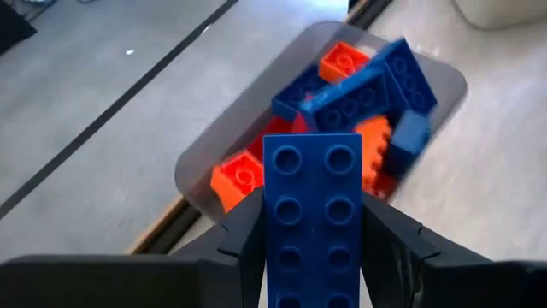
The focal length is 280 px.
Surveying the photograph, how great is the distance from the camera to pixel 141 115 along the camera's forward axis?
1.352 metres

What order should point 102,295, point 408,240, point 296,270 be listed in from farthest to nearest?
point 296,270, point 408,240, point 102,295

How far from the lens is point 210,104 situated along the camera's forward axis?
1316mm

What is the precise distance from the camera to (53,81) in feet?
5.098

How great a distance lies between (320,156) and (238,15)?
66.93 inches

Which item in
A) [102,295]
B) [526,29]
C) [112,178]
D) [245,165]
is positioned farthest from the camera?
[112,178]

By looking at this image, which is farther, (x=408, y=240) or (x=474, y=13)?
(x=474, y=13)

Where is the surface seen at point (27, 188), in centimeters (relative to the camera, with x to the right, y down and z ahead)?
(-114.6, 14.6, 126.3)

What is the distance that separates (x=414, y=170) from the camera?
0.839 ft

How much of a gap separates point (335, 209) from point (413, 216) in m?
0.184

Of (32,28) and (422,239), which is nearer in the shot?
(422,239)

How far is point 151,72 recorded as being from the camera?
4.842 feet

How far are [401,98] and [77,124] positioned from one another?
5.331 feet

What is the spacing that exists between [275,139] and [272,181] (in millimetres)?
14

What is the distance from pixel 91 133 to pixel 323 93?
1500 mm

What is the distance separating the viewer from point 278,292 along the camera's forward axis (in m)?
0.091

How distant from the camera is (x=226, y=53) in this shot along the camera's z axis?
4.762ft

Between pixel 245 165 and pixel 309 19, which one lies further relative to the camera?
pixel 309 19

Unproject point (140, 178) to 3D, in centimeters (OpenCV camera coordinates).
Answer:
(-58.8, 9.3, 119.7)

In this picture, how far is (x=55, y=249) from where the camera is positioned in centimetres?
111.1

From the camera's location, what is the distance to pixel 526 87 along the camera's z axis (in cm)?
27.6

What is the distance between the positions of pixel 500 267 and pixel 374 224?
4.1cm

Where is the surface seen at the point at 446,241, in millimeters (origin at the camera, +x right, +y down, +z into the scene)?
(40, 20, 65)
